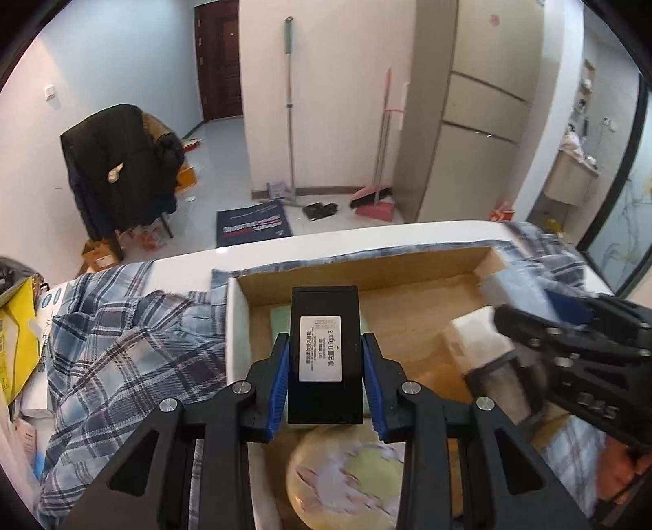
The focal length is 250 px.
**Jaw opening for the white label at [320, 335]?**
1.9 cm

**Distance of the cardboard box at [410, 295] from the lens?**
21.1 cm

